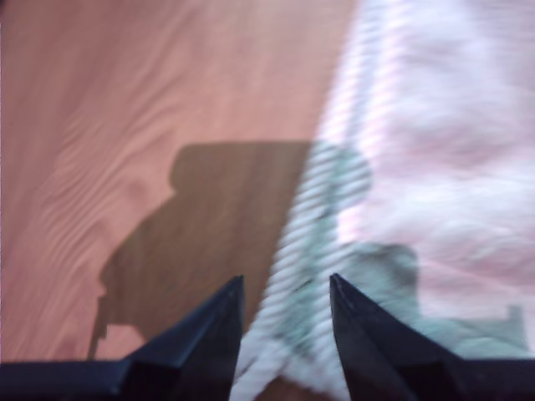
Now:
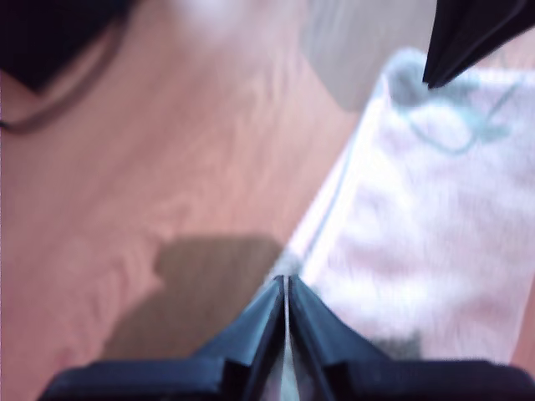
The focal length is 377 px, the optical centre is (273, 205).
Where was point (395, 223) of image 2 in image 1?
[470, 85]
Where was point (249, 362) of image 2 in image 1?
on the gripper
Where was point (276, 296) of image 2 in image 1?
on the gripper
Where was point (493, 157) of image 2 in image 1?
out of view
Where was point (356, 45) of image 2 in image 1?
out of view
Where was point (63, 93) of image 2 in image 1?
out of view
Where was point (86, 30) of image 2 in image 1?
out of view
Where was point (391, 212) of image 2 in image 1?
[460, 70]
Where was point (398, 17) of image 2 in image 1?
out of view
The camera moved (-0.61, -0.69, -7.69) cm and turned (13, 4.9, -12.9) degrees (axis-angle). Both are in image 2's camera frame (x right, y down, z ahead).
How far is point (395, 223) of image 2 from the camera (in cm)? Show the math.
In image 1: (470, 85)
Lens distortion: small
With the camera's turn undone = (470, 85) rotated by (-13, -4.9, 12.9) degrees = (436, 216)
Parallax in x = 436 − 395 = 41 px
Pixels from centre = 436 − 273 = 163 px
Depth = (focal length × move right − pixels from centre × move ahead) / parallax = (377 × (-0.61) − 163 × (-7.69)) / 41 = (-229.97 − (-1253.47)) / 41 = 1023.5 / 41 = 25.0 cm
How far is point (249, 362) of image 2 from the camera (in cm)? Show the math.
In image 1: it moves with the camera, so can't triangulate
Depth by eye ≈ 7.6 cm
